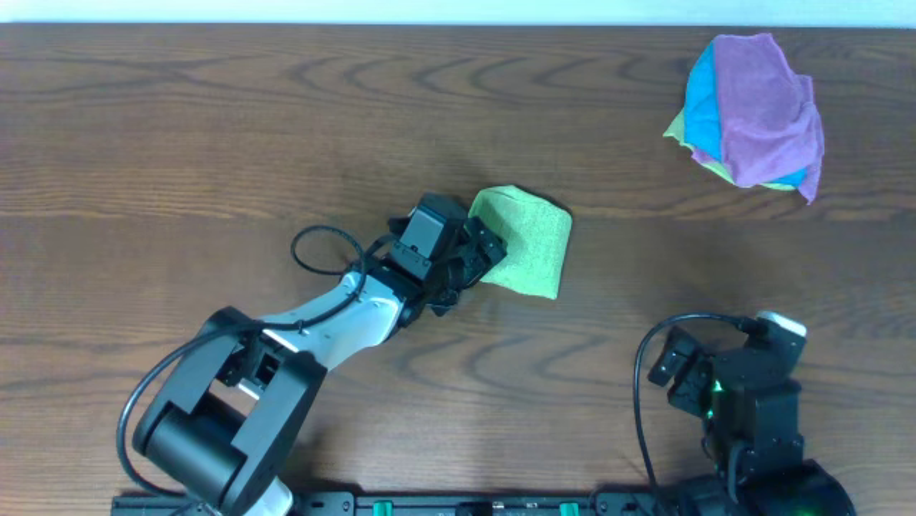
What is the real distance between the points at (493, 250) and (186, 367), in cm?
43.3
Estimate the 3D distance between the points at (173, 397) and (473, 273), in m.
0.420
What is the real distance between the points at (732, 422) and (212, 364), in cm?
41.8
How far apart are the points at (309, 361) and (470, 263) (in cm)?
36.6
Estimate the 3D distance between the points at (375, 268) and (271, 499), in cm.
24.6
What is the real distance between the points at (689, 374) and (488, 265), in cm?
26.6
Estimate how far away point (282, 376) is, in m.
0.457
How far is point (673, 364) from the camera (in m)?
0.677
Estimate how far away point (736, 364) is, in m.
0.553
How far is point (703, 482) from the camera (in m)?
0.706
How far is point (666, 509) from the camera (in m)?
0.699
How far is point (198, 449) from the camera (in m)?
0.453
